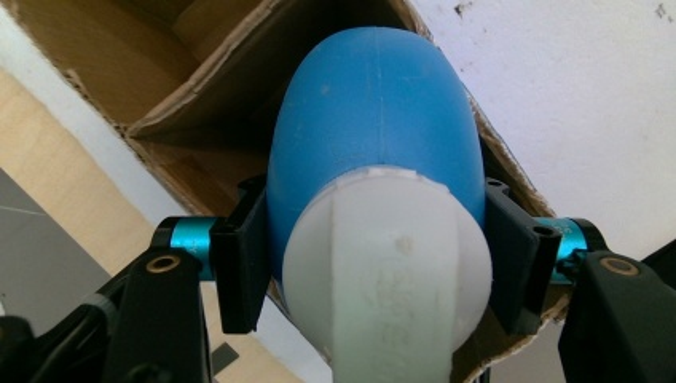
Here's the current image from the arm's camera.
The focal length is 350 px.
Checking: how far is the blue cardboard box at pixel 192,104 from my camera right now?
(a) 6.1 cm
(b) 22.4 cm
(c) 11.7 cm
c

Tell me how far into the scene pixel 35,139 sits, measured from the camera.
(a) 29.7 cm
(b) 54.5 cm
a

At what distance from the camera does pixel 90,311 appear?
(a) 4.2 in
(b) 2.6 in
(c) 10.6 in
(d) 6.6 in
b

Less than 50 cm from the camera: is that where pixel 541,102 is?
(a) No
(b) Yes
b

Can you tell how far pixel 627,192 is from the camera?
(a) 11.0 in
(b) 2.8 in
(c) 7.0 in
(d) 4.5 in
a

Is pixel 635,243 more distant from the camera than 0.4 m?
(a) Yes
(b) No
b

